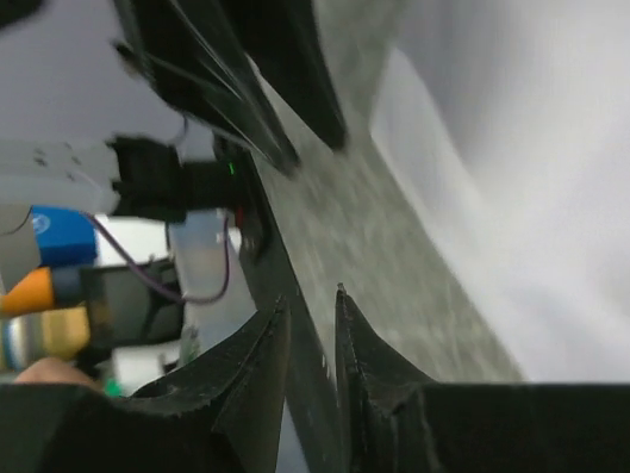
Where along the depth axis is pixel (315,174), counting from the camera? Answer in inches. -> 15.5 in
Is pixel (47,282) in excess of 40 in from the lens? Reply YES or NO. -> YES
Tell me the distance from the camera to pixel (156,198). Answer in inches. -> 19.1 in
How far does the camera sit from pixel (524,83)? Answer in inches. -> 7.8 in
